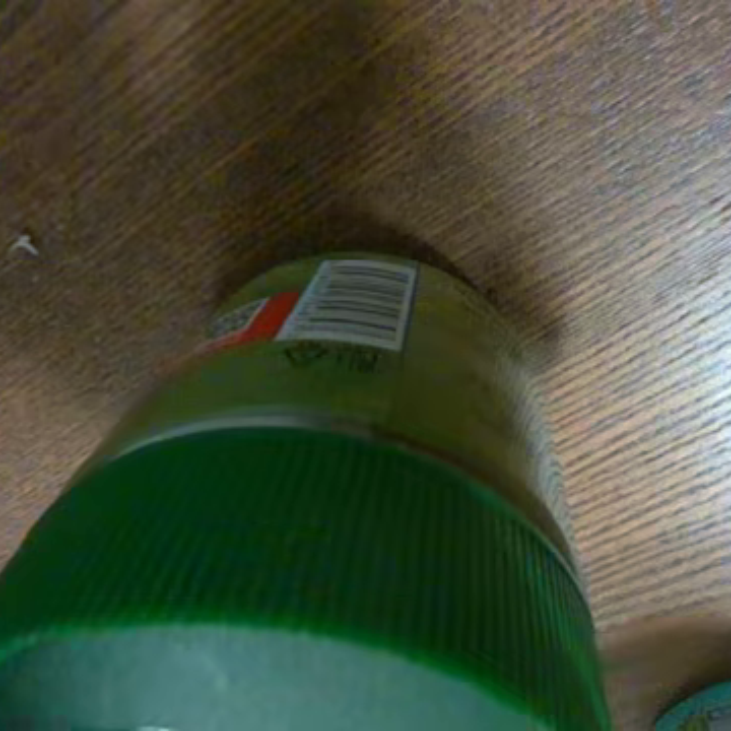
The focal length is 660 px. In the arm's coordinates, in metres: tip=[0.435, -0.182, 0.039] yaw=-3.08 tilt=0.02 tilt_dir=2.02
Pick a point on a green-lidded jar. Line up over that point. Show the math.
Green-lidded jar: pixel (364, 510)
Where the gripper would land: (454, 436)
Error right in the picture ≈ -0.008 m
Error up in the picture ≈ 0.036 m (as if seen from straight overhead; perspective puts the point's pixel below the landing spot)
Picture right, in the arm's axes = (cos(yaw), sin(yaw)) = (cos(-3.08), sin(-3.08)) = (-0.998, -0.062)
Picture up, in the arm's axes = (-sin(yaw), cos(yaw)) = (0.062, -0.998)
Move = error right * picture right + error up * picture up = -0.008 * (-0.998, -0.062) + 0.036 * (0.062, -0.998) = (0.010, -0.035) m
Goal = tip + move = (0.435, -0.182) + (0.010, -0.035) = (0.445, -0.217) m
Distance to move = sqrt(0.010^2 + (-0.035)^2) = 0.036 m
Lined up before the move (within 0.02 m)? 0.036 >= 0.02, so no
